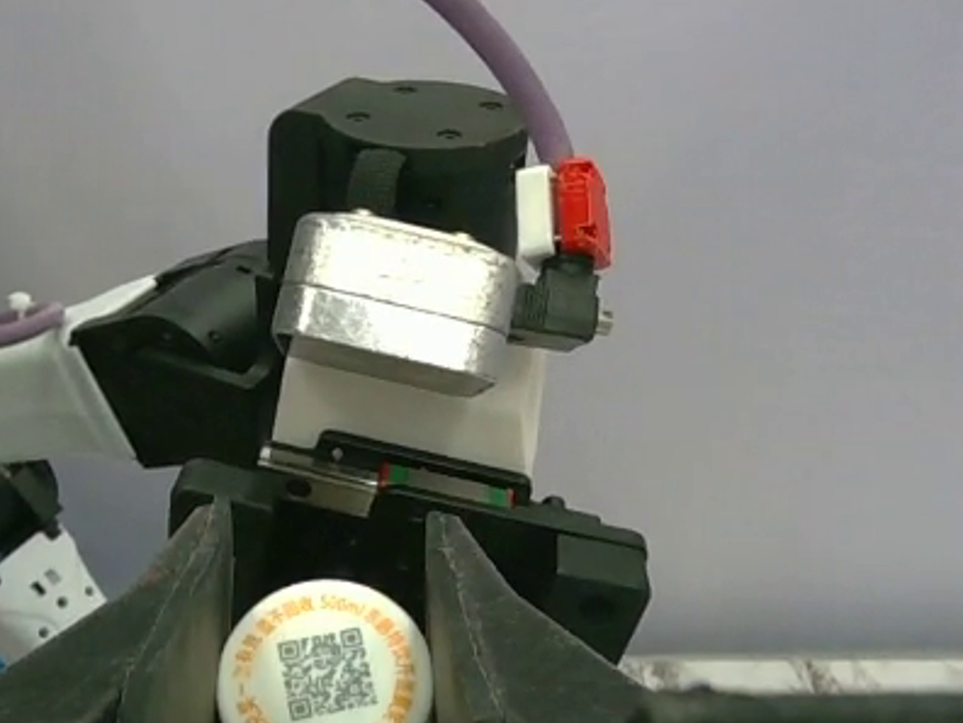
In 3D, how far are the fingertips from the white cap @ (324, 670) (inches)? Tell me briefly. -> Looks like 1.5 inches.
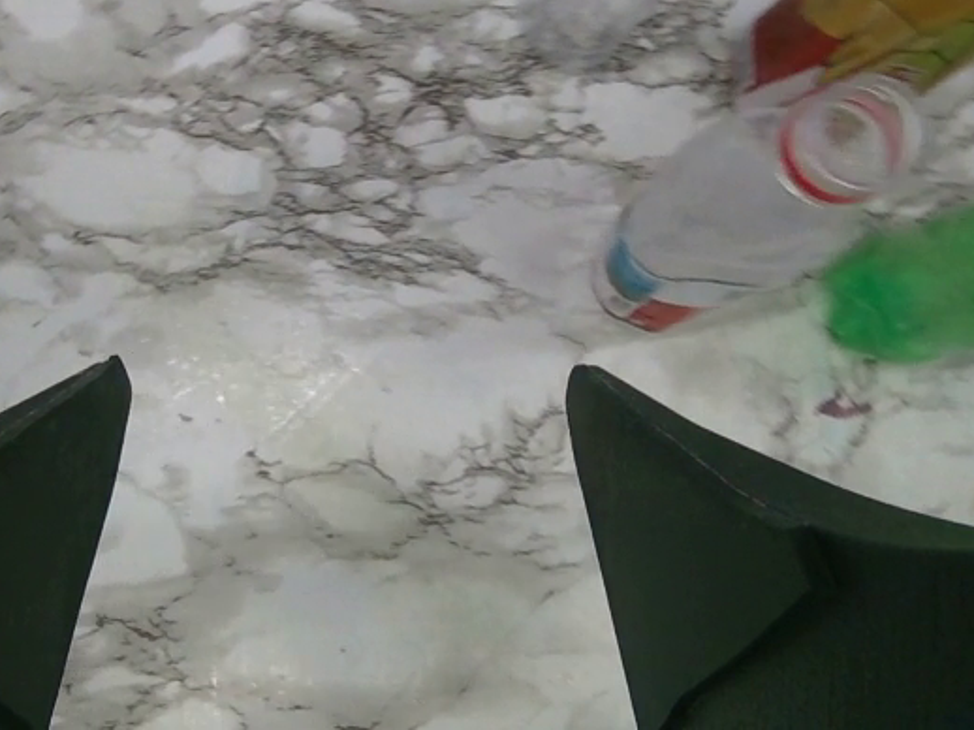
In 3D, how far are the fingertips from the green bottle (inches)? Tell me briefly. -> Looks like 11.5 inches.
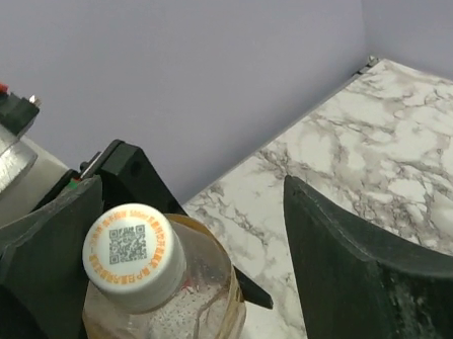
In 3D, how far are the fingertips from the white cap @ (133, 253) (inches)? Tell me briefly. -> Looks like 1.7 inches.
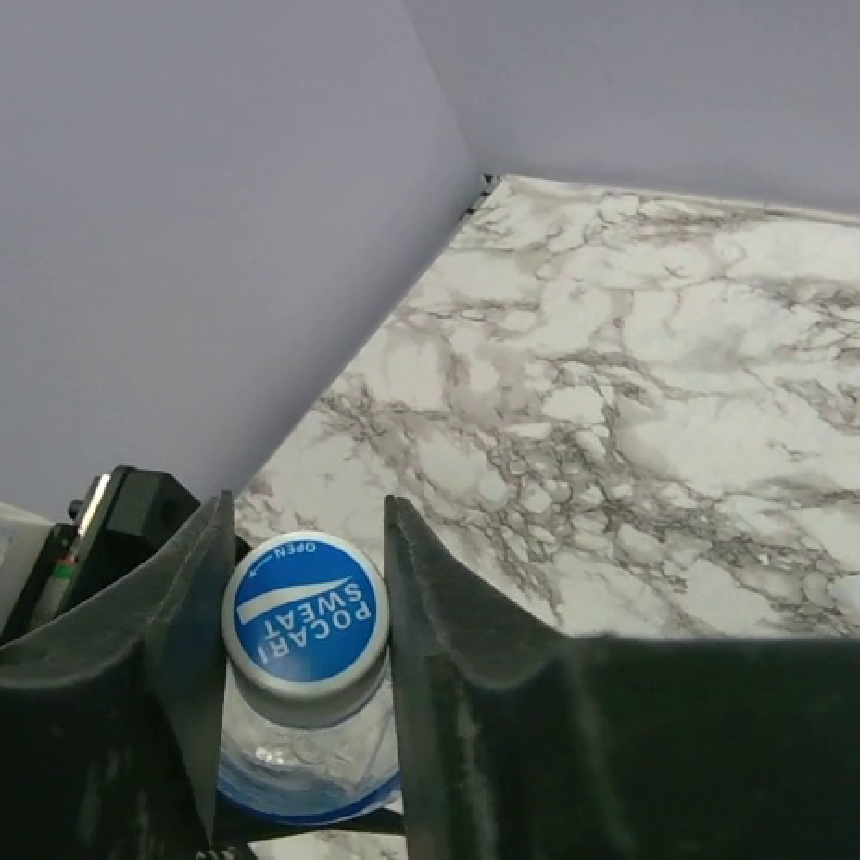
In 3D, how far are the fingertips from the bottle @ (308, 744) (inches)? Tell me briefly. -> Looks like 2.0 inches.
